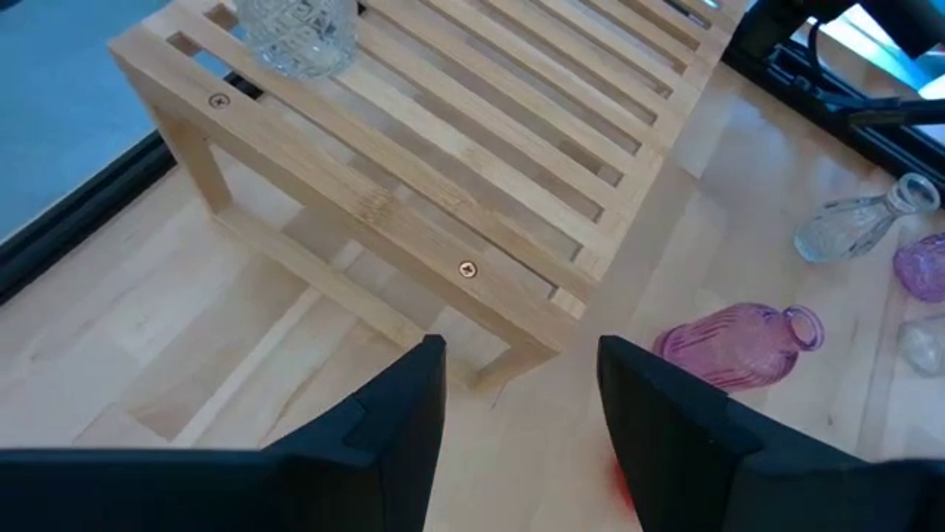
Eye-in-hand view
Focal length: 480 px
Measured from the fingertips, the ribbed pink vase at (740, 346) is 286 mm away.
